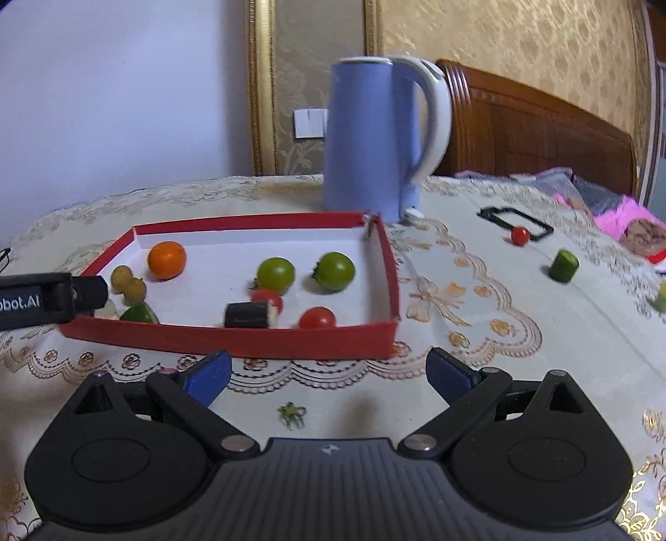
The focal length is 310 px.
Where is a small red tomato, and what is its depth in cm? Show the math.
Pixel: (317, 318)
Opposite edges: (300, 318), (334, 316)
Size in the image = √((334 - 300)² + (318 - 316)²) = 34 px
Real size ≈ 2.4 cm
Depth = focal length × real size / size in the image = 310 × 2.4 / 34 = 21.9 cm
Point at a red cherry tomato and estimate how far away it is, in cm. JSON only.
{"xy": [519, 233], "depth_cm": 35.6}
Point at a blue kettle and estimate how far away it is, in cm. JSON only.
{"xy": [375, 162], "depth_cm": 37.5}
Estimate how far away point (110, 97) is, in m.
0.69
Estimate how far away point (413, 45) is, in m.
0.81
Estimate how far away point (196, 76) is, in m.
0.75
